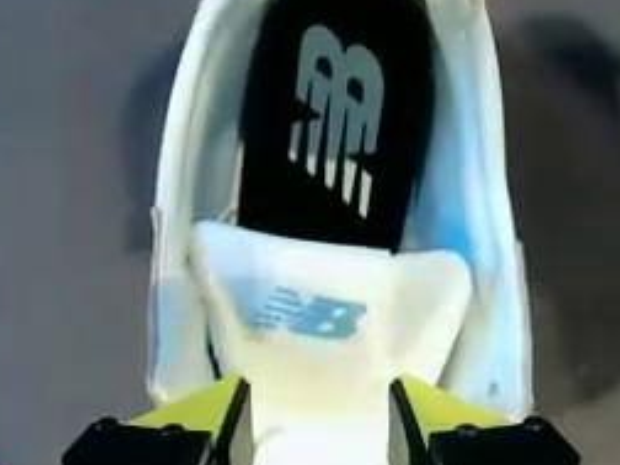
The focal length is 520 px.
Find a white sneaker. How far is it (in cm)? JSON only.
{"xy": [385, 111], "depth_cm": 15.8}
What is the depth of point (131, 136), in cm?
21.1
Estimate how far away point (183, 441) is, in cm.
8.2
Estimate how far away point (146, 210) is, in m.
0.215
